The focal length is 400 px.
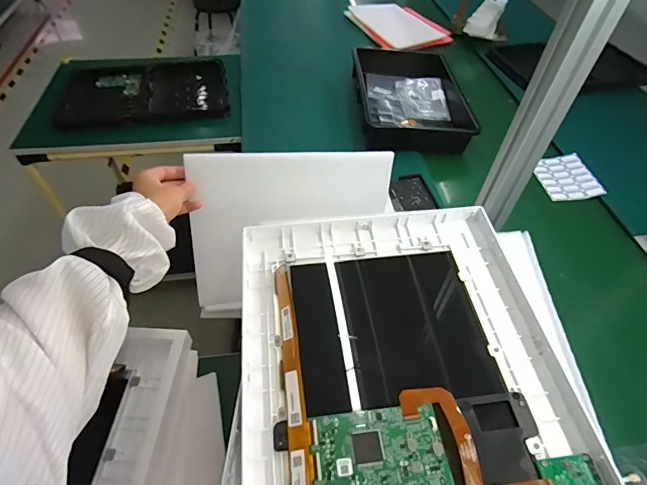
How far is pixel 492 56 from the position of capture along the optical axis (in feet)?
4.511

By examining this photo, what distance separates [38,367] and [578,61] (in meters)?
0.575

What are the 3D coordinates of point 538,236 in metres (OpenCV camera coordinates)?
(0.555, -0.017, 1.030)

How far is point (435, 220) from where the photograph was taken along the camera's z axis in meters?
0.427

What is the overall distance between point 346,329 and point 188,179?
72.0 cm

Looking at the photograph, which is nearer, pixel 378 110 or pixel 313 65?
pixel 378 110

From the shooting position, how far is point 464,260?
39.9 centimetres

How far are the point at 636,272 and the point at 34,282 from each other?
1054mm

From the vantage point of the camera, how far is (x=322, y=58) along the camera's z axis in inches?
55.01

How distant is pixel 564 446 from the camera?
291 mm

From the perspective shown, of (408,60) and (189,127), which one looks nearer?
(189,127)

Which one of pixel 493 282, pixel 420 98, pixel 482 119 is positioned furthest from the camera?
pixel 482 119

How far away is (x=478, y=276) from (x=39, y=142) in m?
1.156

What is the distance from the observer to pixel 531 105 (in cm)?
49.2

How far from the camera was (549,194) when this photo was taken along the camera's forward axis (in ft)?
3.122

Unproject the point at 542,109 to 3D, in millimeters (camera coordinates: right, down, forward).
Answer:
(270, -164, 491)

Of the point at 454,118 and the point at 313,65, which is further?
the point at 313,65

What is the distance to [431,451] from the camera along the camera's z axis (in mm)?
281

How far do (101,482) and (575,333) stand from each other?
97.9 cm

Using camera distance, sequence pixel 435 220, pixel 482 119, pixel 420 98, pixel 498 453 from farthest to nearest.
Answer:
pixel 482 119 → pixel 420 98 → pixel 435 220 → pixel 498 453

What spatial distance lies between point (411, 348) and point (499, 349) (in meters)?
0.662

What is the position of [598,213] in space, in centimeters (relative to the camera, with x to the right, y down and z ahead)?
(63.6, -6.8, 92.1)

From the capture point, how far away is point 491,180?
590 mm
